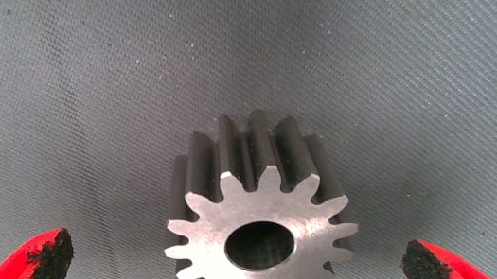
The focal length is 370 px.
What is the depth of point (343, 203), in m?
0.072
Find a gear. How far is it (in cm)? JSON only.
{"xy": [294, 241], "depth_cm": 7.8}
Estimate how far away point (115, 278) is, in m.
0.121
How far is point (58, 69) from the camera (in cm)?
8.3
